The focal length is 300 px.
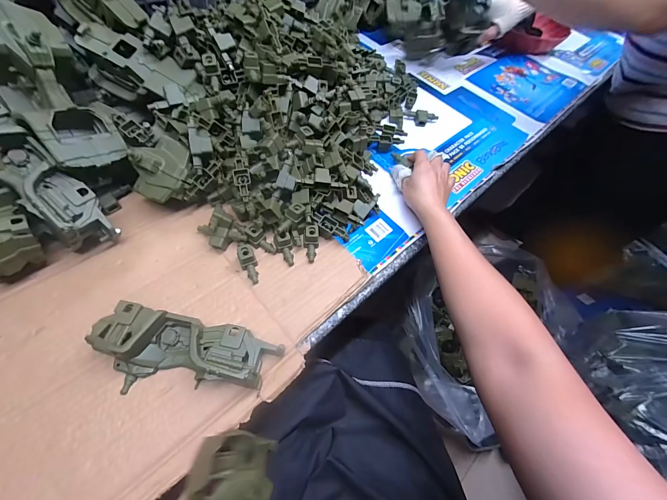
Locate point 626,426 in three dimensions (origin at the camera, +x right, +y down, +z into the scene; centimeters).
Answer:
(59.0, 35.4, 60.0)

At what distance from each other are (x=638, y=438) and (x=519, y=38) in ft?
3.041

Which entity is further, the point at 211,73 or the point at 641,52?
the point at 641,52

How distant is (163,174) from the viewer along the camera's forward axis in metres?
0.370

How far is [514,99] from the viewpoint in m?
0.670

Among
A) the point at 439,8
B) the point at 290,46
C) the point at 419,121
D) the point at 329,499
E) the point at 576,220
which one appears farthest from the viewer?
the point at 576,220

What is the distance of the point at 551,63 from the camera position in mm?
786

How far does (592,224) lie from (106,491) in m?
1.362

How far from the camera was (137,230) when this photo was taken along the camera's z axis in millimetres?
388

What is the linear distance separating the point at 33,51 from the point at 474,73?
77.6 cm

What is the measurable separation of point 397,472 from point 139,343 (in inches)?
13.46

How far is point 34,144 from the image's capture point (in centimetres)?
31.5

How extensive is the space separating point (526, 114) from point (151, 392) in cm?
81.7

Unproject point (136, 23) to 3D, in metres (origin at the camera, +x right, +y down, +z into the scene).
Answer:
(-0.258, -0.297, 0.391)

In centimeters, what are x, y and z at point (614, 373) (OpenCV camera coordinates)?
(62.8, 27.8, 66.8)

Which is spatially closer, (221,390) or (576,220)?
(221,390)

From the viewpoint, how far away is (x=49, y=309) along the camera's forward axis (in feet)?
1.068

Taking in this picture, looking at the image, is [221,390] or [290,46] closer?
[221,390]

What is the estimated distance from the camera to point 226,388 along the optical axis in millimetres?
307

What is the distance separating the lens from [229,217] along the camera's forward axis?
1.301ft

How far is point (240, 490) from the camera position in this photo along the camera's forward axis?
0.776 ft

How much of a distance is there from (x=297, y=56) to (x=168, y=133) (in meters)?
0.226

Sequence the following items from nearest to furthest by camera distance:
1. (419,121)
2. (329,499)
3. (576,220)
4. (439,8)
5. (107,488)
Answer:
1. (107,488)
2. (329,499)
3. (419,121)
4. (439,8)
5. (576,220)
